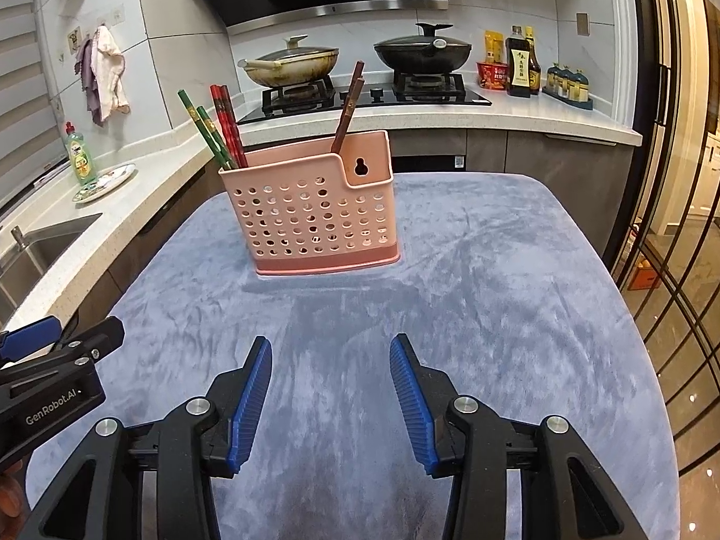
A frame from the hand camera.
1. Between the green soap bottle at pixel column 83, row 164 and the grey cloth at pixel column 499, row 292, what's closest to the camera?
grey cloth
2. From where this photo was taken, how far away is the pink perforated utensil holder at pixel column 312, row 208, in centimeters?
33.8
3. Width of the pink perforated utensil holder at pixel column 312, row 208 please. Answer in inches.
7.0
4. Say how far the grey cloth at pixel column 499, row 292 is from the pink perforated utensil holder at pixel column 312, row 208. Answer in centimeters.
22.1
